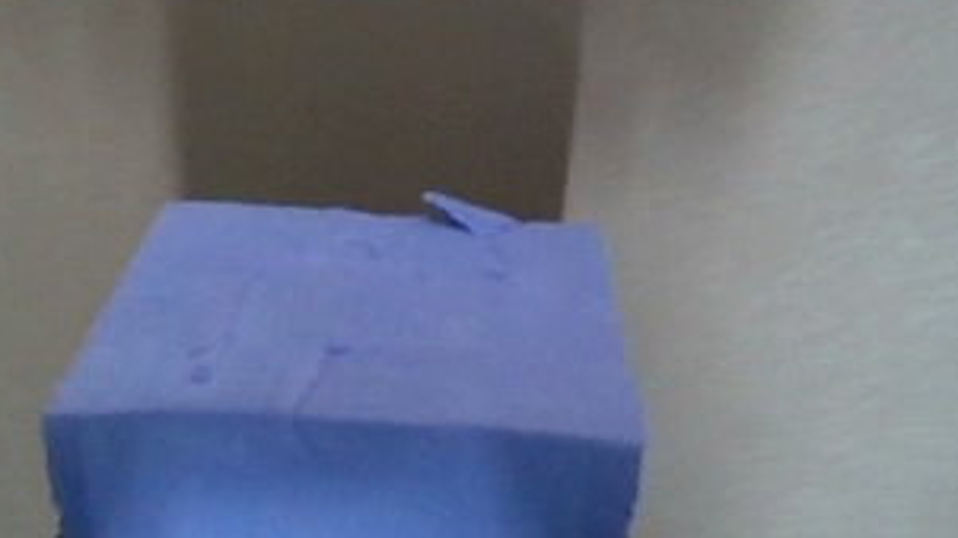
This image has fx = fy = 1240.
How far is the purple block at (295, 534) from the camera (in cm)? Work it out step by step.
Physical size ≈ 5.6 cm
Opposite edges: (65, 534), (622, 534)
Size in pixels = 622 - 65 = 557 px
Distance from the camera = focal length · physical size / size in pixels = 1240 · 5.6 / 557 = 12.5 cm
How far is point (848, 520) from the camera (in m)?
0.210
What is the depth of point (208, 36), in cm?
20.8
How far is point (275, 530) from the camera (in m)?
0.121
